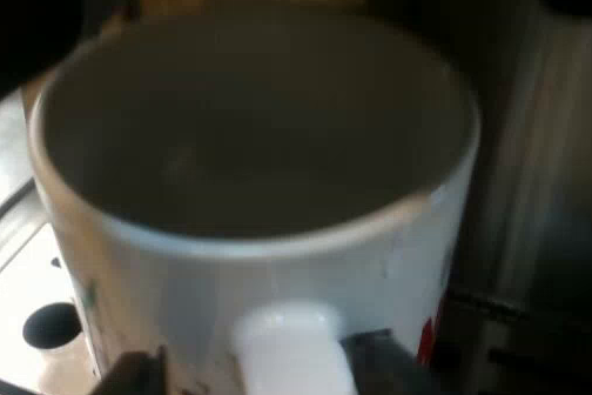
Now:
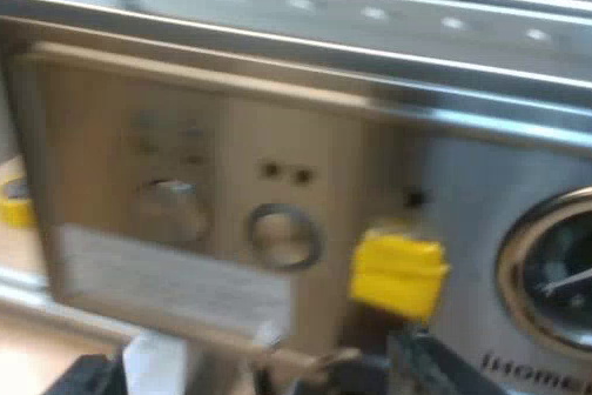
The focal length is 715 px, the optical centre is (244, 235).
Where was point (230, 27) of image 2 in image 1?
out of view
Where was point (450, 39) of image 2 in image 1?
out of view
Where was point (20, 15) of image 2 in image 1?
out of view
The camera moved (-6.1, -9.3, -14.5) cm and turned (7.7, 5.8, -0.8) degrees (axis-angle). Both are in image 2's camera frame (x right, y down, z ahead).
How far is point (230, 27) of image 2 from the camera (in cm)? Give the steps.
Same point in image 1: out of view, so can't triangulate
Depth by eye ≈ 17.1 cm
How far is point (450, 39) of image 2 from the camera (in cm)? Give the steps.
Same point in image 1: out of view, so can't triangulate
Depth by eye ≈ 17.8 cm
